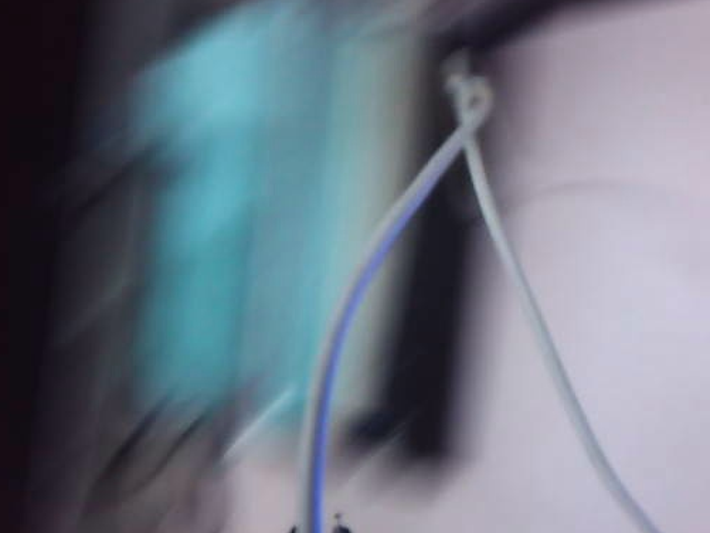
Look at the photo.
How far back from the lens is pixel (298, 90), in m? 0.348m
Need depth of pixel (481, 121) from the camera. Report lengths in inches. 14.5in
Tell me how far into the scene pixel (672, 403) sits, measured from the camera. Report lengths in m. 0.285m
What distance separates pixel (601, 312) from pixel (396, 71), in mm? 171mm
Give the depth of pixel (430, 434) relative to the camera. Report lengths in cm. 34.5cm
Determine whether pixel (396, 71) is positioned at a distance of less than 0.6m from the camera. yes
